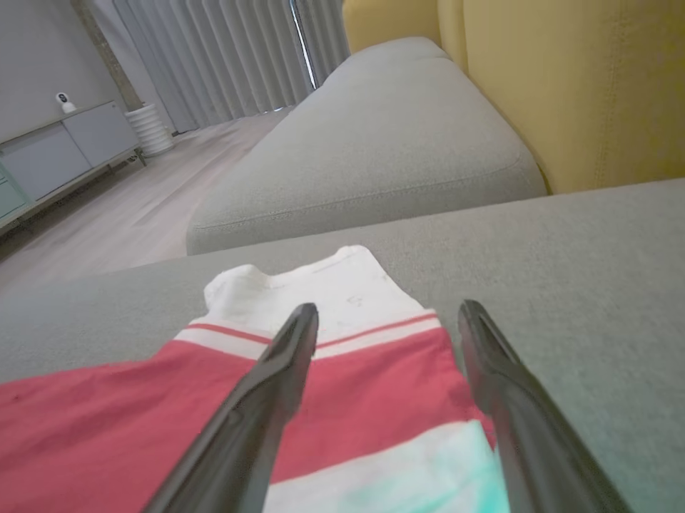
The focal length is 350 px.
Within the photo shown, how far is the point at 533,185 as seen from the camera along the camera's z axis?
1.502 ft

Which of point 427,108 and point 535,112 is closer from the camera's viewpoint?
point 535,112

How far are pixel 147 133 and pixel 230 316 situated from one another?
3.47 m

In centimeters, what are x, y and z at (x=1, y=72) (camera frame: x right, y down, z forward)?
(-210.5, -113.8, 237.6)

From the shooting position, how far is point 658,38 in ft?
0.95

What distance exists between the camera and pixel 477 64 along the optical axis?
1006mm

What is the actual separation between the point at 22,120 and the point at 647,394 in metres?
3.33

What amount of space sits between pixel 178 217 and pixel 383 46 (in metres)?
1.50

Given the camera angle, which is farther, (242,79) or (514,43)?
(242,79)

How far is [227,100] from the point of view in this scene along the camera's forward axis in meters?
3.68

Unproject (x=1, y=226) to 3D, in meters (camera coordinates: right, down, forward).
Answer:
(-1.753, -0.153, 1.960)

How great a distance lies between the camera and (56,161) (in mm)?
2307

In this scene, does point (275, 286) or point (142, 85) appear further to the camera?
point (142, 85)

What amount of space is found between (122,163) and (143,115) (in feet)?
1.40

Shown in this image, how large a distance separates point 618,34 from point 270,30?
11.743 feet

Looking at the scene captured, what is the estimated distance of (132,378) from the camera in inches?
7.53

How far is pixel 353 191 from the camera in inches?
19.59

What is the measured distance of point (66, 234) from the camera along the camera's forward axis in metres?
2.03

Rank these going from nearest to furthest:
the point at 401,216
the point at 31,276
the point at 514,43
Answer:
the point at 401,216 < the point at 514,43 < the point at 31,276

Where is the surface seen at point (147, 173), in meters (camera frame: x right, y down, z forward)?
(-1.386, -0.588, 2.722)

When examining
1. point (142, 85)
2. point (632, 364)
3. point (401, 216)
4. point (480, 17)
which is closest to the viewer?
point (632, 364)

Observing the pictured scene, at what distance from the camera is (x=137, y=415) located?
7.20 inches

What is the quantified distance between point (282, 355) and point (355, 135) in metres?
0.58
